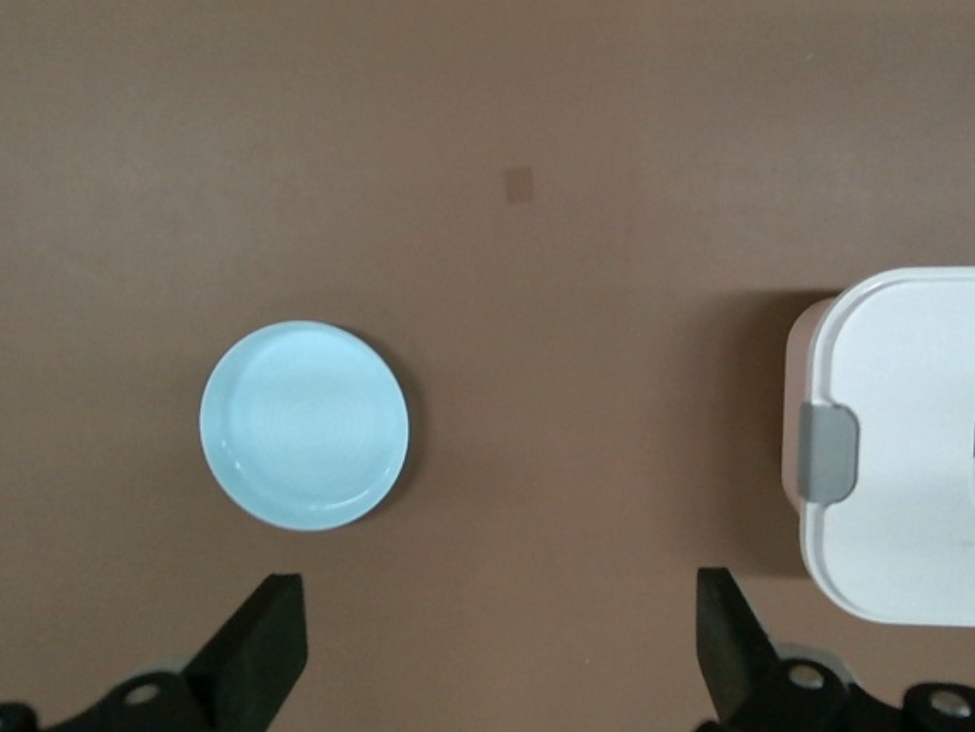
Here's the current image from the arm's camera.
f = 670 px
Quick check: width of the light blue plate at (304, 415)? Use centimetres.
approx. 18.5 centimetres

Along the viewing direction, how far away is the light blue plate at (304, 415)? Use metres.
approx. 0.591 metres

